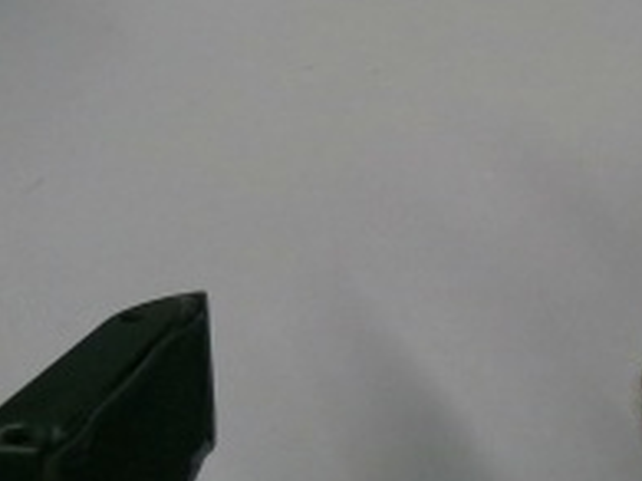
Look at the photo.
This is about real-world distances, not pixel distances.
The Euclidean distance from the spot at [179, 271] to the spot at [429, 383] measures 0.076 metres.
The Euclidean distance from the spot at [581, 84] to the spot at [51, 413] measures 0.155 metres.
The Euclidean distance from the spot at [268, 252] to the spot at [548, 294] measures 0.071 metres.
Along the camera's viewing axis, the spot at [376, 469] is 0.139 metres out.
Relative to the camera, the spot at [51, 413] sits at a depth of 0.066 metres.
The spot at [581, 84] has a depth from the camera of 0.179 metres.
